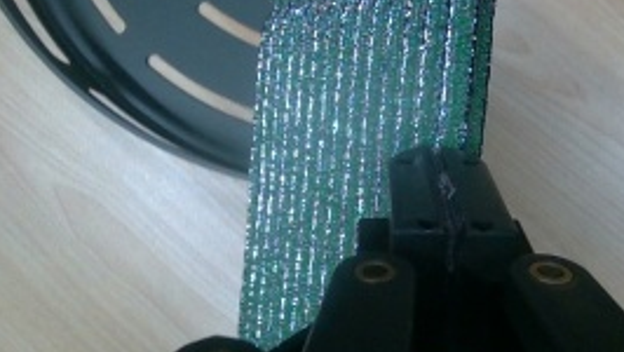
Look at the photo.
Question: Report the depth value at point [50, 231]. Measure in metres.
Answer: 0.303 m.

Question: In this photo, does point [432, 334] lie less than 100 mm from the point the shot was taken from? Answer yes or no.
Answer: Yes.

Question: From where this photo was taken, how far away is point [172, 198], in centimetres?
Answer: 29.0 cm.

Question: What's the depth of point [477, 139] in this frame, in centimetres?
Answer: 11.5 cm.

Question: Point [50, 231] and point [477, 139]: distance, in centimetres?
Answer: 26.3 cm.

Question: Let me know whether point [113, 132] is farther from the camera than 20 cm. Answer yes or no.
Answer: Yes.

